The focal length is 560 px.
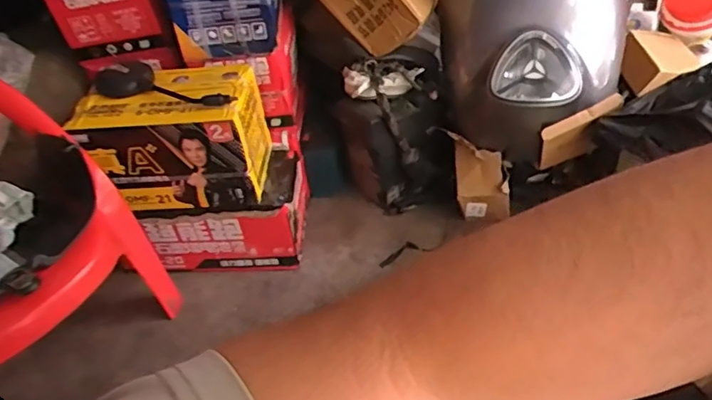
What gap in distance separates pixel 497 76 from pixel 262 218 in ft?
1.770

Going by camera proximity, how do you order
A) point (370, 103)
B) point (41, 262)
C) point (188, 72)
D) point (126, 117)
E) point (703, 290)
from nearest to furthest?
point (703, 290)
point (41, 262)
point (126, 117)
point (188, 72)
point (370, 103)

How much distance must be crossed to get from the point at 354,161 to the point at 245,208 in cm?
31.6

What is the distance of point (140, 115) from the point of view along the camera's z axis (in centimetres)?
100.7

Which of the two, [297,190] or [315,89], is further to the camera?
[315,89]

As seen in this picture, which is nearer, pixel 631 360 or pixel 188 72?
pixel 631 360

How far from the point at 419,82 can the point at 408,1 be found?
0.173 metres

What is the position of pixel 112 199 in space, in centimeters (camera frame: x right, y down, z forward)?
(-46.7, -0.1, 107.8)

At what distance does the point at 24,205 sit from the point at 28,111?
0.506 feet

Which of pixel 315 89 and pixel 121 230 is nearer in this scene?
pixel 121 230

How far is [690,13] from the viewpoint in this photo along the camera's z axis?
1306 millimetres

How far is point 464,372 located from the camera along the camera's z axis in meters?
0.184

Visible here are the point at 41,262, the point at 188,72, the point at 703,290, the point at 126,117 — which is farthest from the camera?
the point at 188,72

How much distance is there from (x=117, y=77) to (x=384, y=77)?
52.4 centimetres

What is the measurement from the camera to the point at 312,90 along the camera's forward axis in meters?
1.296

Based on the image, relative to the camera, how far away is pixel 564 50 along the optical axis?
3.635ft

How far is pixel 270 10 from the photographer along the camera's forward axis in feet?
3.548

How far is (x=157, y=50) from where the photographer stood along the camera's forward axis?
1.144 m

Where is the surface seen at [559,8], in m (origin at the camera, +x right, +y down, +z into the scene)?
(0.440, -0.413, 1.216)

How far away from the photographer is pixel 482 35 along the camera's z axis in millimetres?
1244

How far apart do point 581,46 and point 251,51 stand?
689mm

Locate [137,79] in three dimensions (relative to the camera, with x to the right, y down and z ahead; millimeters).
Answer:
(-407, -224, 1048)

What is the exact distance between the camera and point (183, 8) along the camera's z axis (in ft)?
3.436
